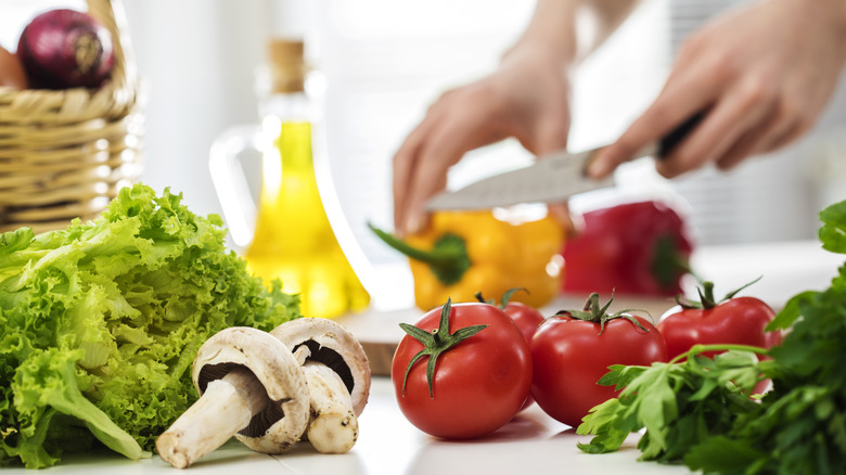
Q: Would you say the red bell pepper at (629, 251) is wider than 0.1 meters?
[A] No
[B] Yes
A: A
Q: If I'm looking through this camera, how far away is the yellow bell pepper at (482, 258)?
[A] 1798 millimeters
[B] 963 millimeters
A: B
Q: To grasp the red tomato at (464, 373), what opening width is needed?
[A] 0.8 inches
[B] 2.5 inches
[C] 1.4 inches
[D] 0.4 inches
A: B
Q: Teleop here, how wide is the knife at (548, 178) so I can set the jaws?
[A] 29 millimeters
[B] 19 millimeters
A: A
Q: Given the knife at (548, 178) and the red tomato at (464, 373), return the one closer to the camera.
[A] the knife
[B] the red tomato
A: B
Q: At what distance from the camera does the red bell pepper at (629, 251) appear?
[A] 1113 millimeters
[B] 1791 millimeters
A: A
